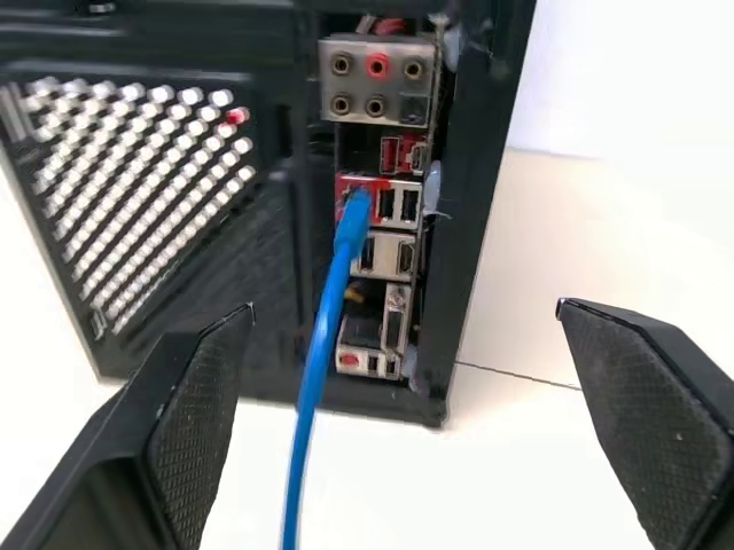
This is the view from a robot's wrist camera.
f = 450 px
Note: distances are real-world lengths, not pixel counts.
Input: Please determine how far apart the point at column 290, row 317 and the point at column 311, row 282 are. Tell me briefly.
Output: About 2.5 cm, straight-line.
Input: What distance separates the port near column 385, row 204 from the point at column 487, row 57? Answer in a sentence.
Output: I'd say 6.2 cm.
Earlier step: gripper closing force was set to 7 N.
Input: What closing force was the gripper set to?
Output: 7 N
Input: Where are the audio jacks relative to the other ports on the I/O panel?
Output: above them, at the top
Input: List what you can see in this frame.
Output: black computer case, motherboard I/O ports, blue cable, two black gripper fingers, white surface
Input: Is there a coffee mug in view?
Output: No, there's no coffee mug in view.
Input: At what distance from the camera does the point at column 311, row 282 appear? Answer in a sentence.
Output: The point at column 311, row 282 sits about 20.3 cm away.
